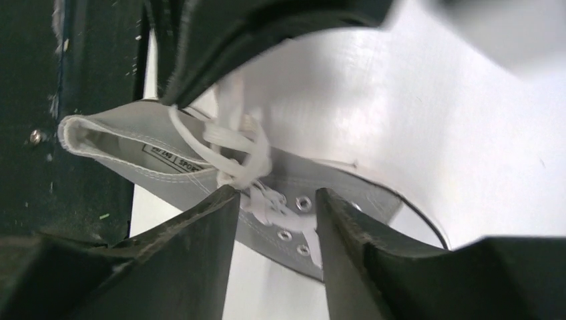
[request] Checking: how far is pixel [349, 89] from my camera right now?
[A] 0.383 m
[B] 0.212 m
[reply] [B]
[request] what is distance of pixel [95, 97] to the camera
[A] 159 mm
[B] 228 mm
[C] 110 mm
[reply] [B]
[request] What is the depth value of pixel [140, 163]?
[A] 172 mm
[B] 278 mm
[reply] [A]
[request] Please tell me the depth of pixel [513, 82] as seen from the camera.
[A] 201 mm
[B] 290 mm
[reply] [A]
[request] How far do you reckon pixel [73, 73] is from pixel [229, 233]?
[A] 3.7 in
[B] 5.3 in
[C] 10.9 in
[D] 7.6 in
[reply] [D]
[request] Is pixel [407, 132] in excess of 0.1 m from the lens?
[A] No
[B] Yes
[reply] [B]
